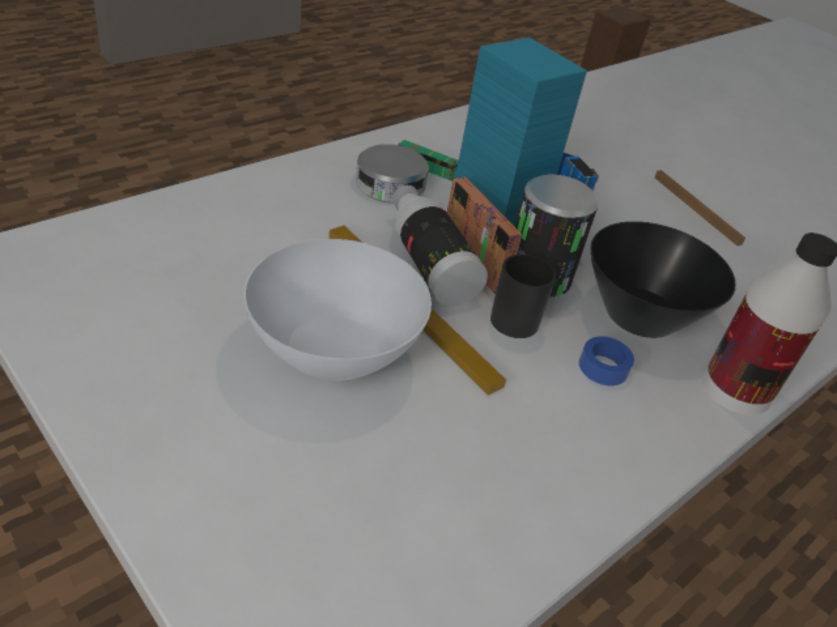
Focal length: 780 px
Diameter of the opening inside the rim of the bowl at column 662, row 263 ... 14.2 centimeters
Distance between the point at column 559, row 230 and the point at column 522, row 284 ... 7.5 centimeters
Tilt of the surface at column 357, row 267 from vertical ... 27 degrees
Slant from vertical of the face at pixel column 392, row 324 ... 37 degrees
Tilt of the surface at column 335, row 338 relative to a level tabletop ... 0 degrees
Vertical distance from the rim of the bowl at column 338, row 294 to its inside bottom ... 6.3 centimeters
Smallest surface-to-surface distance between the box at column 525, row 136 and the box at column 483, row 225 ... 2.0 centimeters
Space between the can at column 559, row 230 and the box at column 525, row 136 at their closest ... 2.1 centimeters
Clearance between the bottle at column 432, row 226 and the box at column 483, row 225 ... 0.6 centimeters
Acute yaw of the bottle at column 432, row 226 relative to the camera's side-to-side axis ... 68 degrees
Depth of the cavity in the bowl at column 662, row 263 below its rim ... 6.3 centimeters
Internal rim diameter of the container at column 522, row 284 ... 4.7 centimeters
